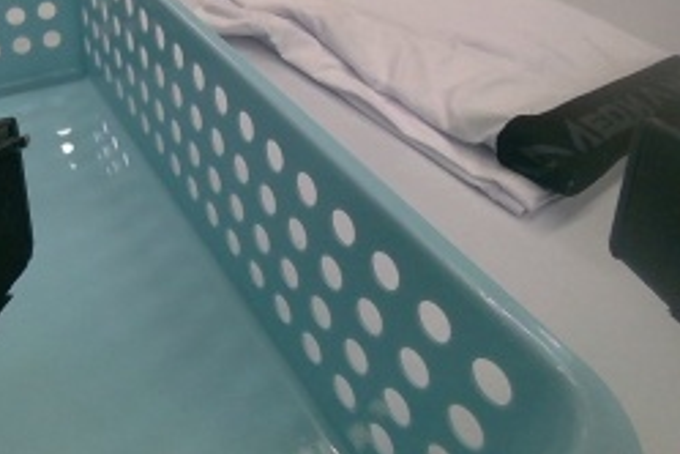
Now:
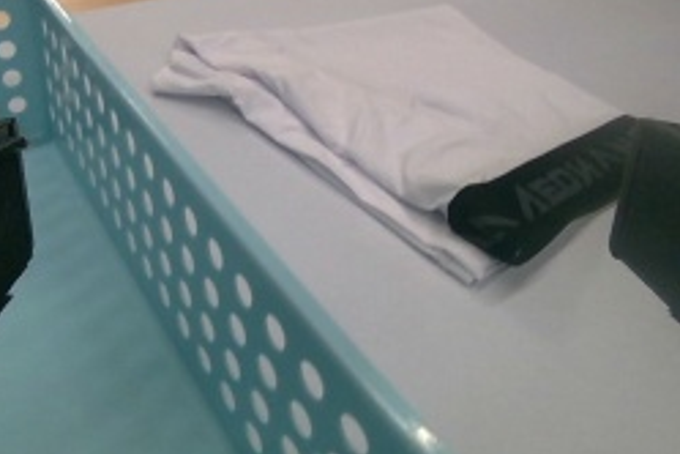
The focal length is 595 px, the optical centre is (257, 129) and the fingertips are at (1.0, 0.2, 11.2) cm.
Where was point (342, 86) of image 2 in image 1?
[380, 26]
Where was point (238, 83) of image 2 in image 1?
[274, 23]
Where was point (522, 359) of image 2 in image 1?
[579, 286]
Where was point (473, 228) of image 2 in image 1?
[525, 157]
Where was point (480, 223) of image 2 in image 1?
[532, 152]
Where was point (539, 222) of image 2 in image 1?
[592, 154]
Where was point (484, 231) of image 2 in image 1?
[536, 160]
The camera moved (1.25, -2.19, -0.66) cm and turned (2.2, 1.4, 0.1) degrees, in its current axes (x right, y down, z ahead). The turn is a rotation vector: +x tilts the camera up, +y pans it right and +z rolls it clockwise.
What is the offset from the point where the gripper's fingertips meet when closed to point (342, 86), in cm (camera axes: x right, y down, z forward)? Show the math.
Match in image 1: (380, 26)
Lens distortion: small
Without the rotation = (380, 26) rotated by (-2.2, -1.4, -0.1) degrees = (364, 50)
Parallax in y = 50 - 86 = -36 px
Pixels from centre = 50 - 129 = -79 px
Depth = (focal length * move down - pixels from centre * move ahead) / parallax = (595 * (-2.19) - (-79) * (-0.66)) / (-36) = (-1303.05 - 52.14) / (-36) = -1355.19 / (-36) = 37.6 cm
Right of the camera = (x - centre x) * depth / focal length = (342 - 257) * 37.6 / 595 = 5.4 cm
Down from the camera = (y - centre y) * depth / focal length = (86 - 129) * 37.6 / 595 = -2.7 cm
From the fingertips = (right, down, depth) - fingertips = (5.4, -2.7, 37.6) - (1.0, 0.2, 11.2) = (4.4, -2.9, 26.4) cm
If I closed now, would that point be between the fingertips? no
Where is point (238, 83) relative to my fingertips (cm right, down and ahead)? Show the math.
Match in image 1: (274, 23)
Lens distortion: small
Without the rotation = (274, 23) rotated by (-2.2, -1.4, -0.1) degrees = (259, 46)
Parallax in y = 46 - 83 = -37 px
Pixels from centre = 46 - 129 = -83 px
Depth = (focal length * move down - pixels from centre * move ahead) / parallax = (595 * (-2.19) - (-83) * (-0.66)) / (-37) = (-1303.05 - 54.78) / (-37) = -1357.83 / (-37) = 36.7 cm
Right of the camera = (x - centre x) * depth / focal length = (238 - 257) * 36.7 / 595 = -1.2 cm
Down from the camera = (y - centre y) * depth / focal length = (83 - 129) * 36.7 / 595 = -2.8 cm
From the fingertips = (right, down, depth) - fingertips = (-1.2, -2.8, 36.7) - (1.0, 0.2, 11.2) = (-2.2, -3.0, 25.5) cm
If I closed now, would that point be between the fingertips? no
